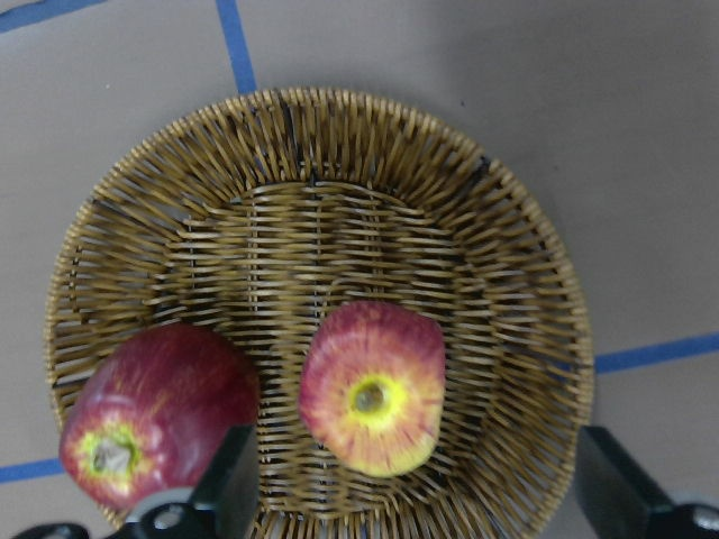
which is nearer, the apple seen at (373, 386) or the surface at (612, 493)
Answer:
surface at (612, 493)
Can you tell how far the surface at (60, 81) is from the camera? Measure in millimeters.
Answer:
281
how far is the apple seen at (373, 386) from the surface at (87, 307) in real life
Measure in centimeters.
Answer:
16.0
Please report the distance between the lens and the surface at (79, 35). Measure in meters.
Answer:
0.277
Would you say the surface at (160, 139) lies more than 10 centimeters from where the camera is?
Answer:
yes
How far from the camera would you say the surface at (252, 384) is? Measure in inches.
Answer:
10.4
